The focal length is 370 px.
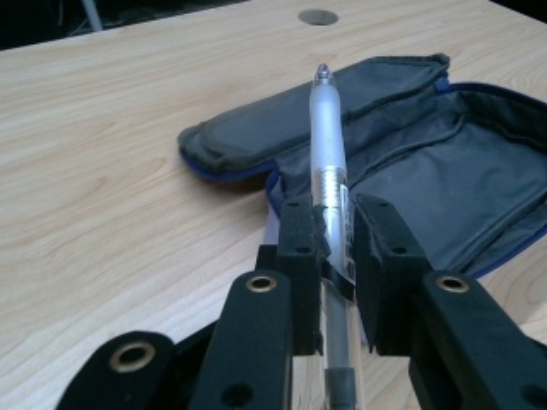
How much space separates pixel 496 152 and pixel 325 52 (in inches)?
8.36

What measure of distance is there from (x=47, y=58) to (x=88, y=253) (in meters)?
0.262

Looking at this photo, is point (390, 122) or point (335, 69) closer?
point (390, 122)

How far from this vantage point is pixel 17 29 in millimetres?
1617

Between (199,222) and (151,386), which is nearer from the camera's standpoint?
(151,386)

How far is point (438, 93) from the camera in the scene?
0.936ft

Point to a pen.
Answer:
[325,144]

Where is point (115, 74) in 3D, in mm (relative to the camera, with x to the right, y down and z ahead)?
(-151, -125, 365)

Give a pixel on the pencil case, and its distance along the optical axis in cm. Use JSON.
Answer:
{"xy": [484, 171], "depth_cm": 25.9}

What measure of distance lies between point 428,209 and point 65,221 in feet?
0.765

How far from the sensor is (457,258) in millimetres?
210

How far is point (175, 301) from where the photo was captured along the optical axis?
0.675 feet

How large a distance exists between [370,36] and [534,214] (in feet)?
0.969

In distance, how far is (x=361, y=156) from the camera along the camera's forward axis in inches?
10.28

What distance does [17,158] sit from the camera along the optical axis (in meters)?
0.284

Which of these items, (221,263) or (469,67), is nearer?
(221,263)

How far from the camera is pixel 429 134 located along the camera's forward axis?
289 millimetres

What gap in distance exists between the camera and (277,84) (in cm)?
35.5

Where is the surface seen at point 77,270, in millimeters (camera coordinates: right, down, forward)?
(-112, 38, 220)
